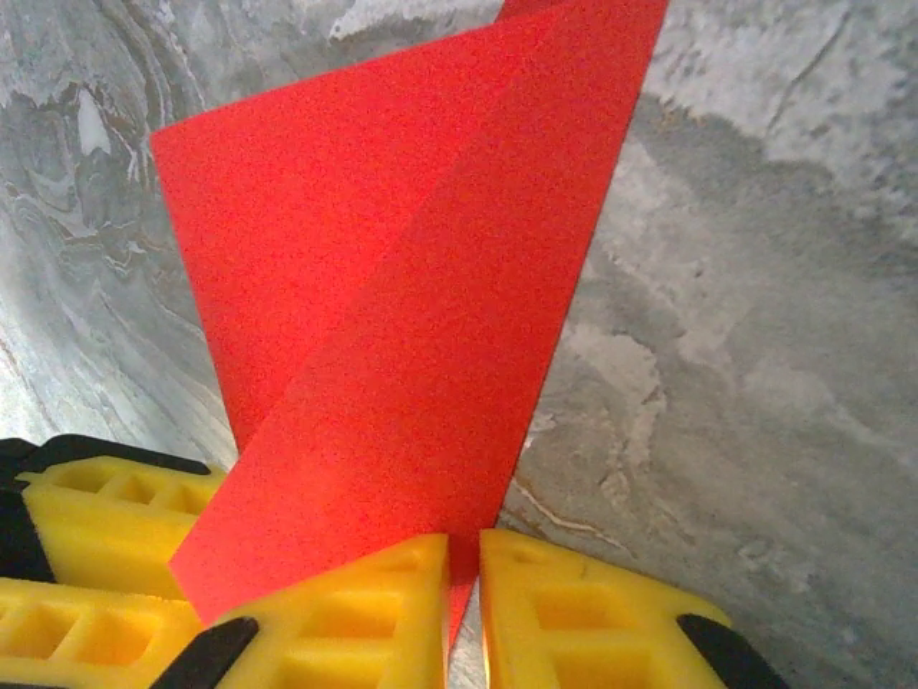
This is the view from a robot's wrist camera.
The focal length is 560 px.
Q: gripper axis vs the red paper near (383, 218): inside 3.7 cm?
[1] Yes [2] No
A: [2] No
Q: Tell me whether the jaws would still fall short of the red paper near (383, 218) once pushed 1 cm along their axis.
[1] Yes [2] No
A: [1] Yes
